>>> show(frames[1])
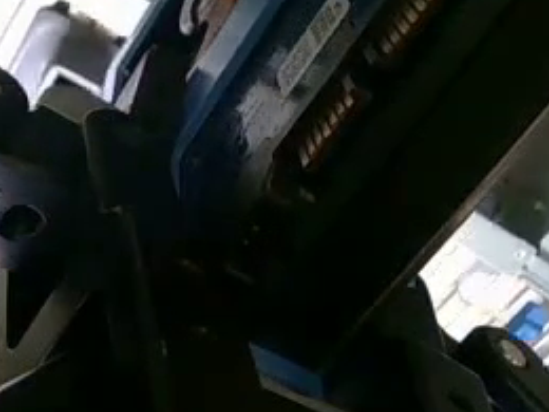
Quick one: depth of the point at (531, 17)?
The depth of the point at (531, 17) is 9.5 centimeters.
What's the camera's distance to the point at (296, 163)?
The camera depth at the point at (296, 163) is 10.8 centimeters.
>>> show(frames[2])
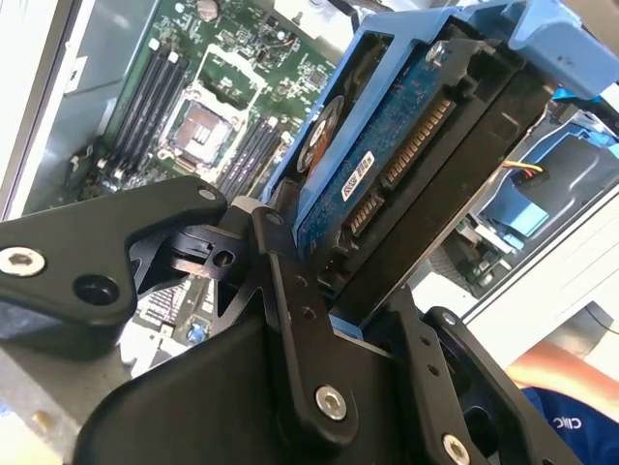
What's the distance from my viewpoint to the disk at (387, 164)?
Seen from the camera, the disk at (387, 164) lies at a depth of 10.1 centimeters.
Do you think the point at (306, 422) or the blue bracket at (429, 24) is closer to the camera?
Between the point at (306, 422) and the blue bracket at (429, 24), the lens is nearest to the point at (306, 422).
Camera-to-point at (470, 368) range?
The point at (470, 368) has a depth from the camera of 10.5 centimeters.
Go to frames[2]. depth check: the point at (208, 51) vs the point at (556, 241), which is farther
Measured from the camera, the farther of the point at (208, 51) and the point at (556, 241) is the point at (208, 51).
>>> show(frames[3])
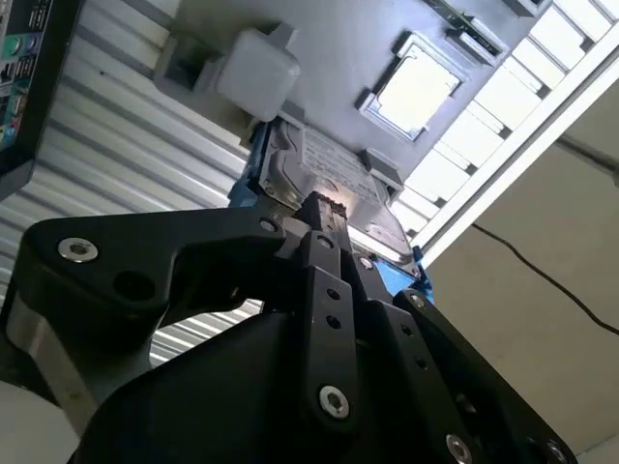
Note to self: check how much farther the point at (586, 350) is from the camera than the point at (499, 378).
Behind the point at (499, 378), at a greater camera distance, sits the point at (586, 350), by 160.6 centimeters.
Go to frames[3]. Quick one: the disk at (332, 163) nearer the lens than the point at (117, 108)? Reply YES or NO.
YES
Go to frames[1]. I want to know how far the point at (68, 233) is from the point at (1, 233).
The straight-line distance between the point at (68, 233) and the point at (1, 233) is 0.9 centimeters.
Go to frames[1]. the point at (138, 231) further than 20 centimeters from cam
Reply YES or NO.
NO
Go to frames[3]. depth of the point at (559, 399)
The depth of the point at (559, 399) is 191.3 centimeters.
